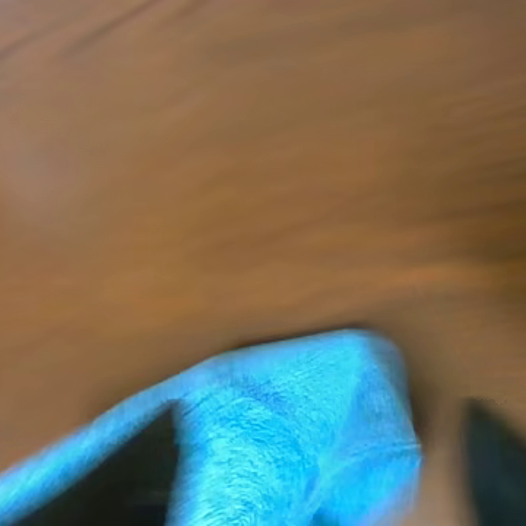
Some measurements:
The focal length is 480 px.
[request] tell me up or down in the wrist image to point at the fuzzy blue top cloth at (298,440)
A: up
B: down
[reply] B
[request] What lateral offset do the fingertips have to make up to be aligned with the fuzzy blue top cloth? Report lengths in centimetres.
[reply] left: 0.9cm
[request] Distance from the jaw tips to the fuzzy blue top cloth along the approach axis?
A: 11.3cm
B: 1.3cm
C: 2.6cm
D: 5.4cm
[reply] A
